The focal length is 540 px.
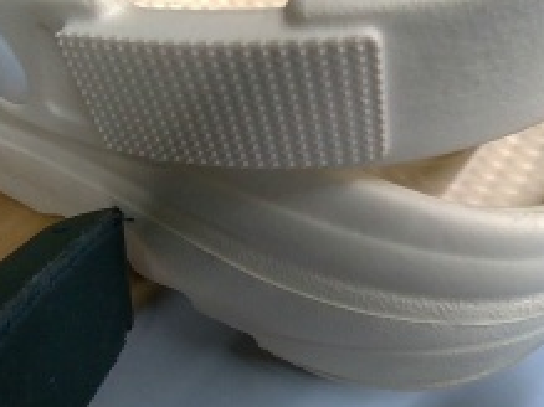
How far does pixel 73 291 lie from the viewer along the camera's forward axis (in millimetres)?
75

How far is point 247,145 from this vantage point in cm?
6.2

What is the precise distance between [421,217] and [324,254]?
14 millimetres

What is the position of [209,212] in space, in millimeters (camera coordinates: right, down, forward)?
(-9, 1, 78)

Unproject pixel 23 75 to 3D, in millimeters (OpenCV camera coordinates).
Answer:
(-34, -18, 77)

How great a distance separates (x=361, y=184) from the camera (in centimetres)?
6.4

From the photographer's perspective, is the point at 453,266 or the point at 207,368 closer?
the point at 453,266

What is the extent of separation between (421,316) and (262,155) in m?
0.032

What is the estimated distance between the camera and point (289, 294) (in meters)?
0.078

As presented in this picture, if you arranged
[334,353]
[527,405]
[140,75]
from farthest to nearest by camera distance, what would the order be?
[527,405] → [334,353] → [140,75]

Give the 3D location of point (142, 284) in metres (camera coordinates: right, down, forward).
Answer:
(-0.029, 0.018, 0.125)

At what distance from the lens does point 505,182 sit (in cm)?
9.4

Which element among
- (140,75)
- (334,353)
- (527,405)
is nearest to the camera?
(140,75)

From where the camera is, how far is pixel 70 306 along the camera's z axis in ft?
0.246

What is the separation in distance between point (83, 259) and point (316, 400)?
6.4cm

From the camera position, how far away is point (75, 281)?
0.250 ft

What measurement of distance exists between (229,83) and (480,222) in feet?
0.110

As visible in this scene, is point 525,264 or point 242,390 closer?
point 525,264

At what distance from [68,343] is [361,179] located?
0.045m

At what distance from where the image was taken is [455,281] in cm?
6.8

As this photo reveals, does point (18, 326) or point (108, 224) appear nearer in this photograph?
point (18, 326)

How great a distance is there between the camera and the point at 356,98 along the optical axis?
0.055 meters
